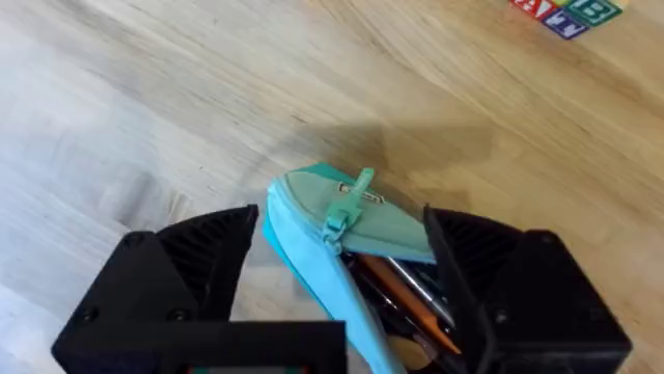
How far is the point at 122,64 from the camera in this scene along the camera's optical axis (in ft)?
0.993

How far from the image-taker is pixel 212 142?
1.002 ft

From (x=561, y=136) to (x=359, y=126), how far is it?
0.168 meters

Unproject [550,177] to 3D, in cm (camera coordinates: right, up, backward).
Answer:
(17.7, 0.4, -31.4)

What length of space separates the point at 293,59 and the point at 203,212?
0.142 metres

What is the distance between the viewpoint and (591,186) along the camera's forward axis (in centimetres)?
31.5

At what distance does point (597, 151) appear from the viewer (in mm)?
314

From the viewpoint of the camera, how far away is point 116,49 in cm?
30.2

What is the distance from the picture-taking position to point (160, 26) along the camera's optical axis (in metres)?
0.303

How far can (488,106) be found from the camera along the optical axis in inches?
12.25

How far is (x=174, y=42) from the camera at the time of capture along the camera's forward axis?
30.3 cm

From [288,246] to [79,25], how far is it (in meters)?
0.243

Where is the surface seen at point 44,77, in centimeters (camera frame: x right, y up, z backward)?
(-23.2, 8.3, -30.1)

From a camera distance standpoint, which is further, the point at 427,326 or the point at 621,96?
the point at 621,96

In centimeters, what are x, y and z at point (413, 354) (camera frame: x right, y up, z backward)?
(5.7, -12.8, -27.9)

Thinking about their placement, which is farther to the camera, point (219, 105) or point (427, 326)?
point (219, 105)

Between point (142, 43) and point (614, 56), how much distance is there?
0.385 meters

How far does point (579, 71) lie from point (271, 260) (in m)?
0.297

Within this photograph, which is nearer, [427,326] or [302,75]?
[427,326]

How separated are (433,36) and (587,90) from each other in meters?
0.136

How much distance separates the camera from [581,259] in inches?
12.44
